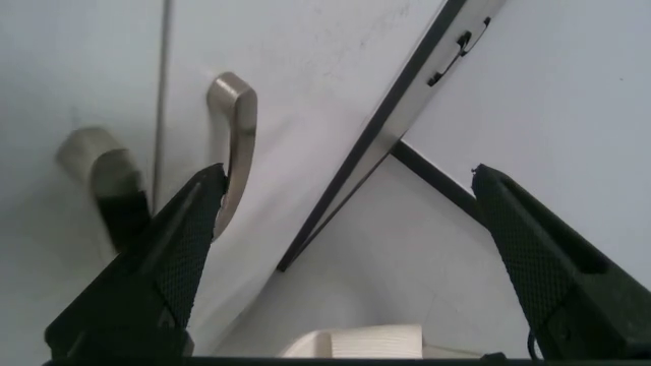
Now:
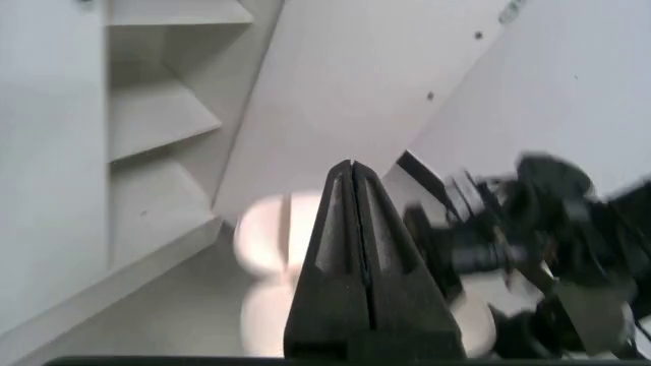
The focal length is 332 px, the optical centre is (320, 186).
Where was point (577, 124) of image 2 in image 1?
[613, 124]
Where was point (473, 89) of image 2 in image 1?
[494, 88]
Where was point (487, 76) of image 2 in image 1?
[511, 73]
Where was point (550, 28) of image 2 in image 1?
[588, 18]
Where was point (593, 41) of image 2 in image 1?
[639, 31]
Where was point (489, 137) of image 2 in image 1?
[512, 139]
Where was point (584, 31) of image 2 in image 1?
[629, 20]
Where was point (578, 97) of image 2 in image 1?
[616, 94]
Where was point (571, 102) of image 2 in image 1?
[607, 100]
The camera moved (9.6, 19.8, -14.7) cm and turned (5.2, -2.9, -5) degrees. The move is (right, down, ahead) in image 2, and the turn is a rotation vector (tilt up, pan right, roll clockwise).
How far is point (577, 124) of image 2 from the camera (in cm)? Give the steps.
In image 1: (613, 124)
Lens distortion: too large to triangulate
Depth by eye ≈ 115.2 cm
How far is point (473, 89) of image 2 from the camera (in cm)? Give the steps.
In image 1: (494, 88)
Lens distortion: small
Without the rotation = (494, 88) rotated by (-5.2, 2.9, 5) degrees = (519, 134)
Parallax in x = 519 - 473 = 46 px
Pixels from centre = 519 - 320 = 199 px
Depth = (focal length * move right - pixels from centre * move ahead) / parallax = (332 * 9.6 - 199 * (-14.7)) / 46 = (3187.2 - (-2925.3)) / 46 = 6112.5 / 46 = 132.9 cm
